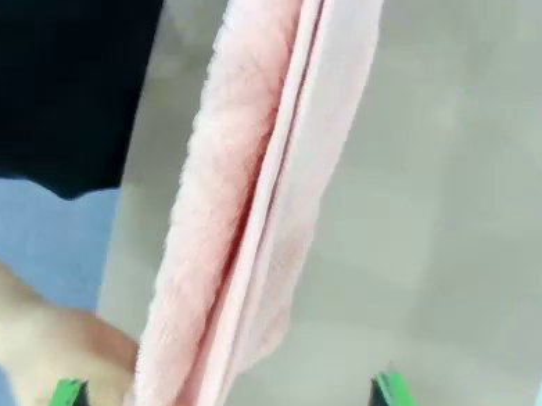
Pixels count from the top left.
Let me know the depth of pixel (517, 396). 54cm
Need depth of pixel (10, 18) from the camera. 44cm
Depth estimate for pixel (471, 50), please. 56cm
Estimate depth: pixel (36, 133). 54cm
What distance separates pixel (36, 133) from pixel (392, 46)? 43cm
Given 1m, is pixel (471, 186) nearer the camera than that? yes
